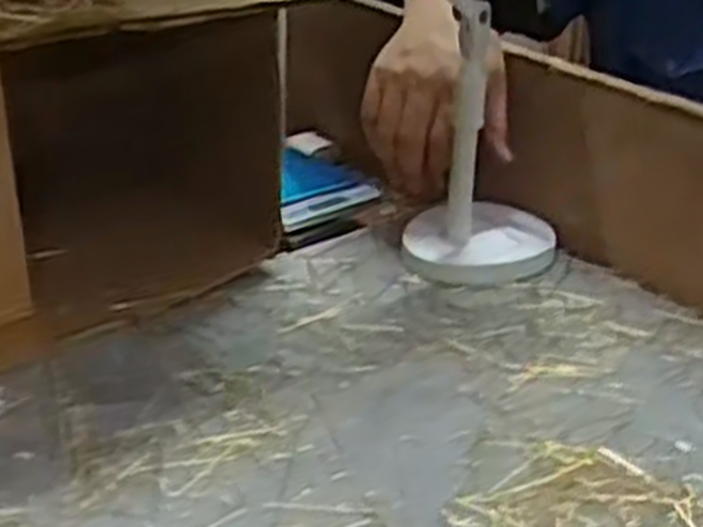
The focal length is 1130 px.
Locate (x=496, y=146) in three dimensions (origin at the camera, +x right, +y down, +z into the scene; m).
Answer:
(0.119, -0.096, 0.923)

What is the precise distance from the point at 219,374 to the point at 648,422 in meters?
0.273

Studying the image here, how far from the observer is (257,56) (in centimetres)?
81.7

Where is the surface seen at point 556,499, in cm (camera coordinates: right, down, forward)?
(11.3, 13.1, 62.4)

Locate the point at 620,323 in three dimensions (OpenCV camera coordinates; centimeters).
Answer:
(19.8, 4.4, 82.7)

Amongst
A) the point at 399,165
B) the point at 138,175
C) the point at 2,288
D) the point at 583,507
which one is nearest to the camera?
the point at 583,507

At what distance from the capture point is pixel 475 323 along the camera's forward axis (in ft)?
2.666

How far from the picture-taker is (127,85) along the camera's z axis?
1072 millimetres

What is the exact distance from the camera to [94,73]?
1.083m

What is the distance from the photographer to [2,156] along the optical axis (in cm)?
73.6

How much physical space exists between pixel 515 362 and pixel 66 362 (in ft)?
0.978

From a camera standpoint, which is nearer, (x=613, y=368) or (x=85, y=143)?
(x=613, y=368)

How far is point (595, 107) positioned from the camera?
0.879 metres

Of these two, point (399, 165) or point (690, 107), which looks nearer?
point (690, 107)

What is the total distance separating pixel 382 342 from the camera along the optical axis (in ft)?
2.558

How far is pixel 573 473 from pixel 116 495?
0.841 feet

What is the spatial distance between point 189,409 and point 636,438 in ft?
0.897

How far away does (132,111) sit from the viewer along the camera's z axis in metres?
1.068

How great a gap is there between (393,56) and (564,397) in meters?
0.326

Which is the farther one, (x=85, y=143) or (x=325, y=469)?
(x=85, y=143)

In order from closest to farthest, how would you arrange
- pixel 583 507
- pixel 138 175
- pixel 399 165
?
pixel 583 507 → pixel 399 165 → pixel 138 175

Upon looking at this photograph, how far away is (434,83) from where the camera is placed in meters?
0.873

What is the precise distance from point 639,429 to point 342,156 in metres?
0.572
